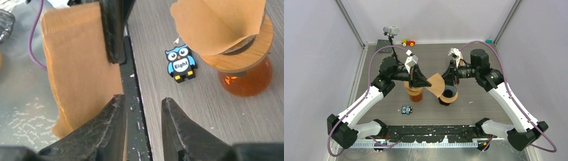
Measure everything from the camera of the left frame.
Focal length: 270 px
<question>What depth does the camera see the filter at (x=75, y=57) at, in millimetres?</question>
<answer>112</answer>
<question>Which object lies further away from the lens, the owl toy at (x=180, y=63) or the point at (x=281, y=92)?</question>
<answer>owl toy at (x=180, y=63)</answer>
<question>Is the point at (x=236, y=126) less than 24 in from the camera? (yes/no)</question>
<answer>yes</answer>
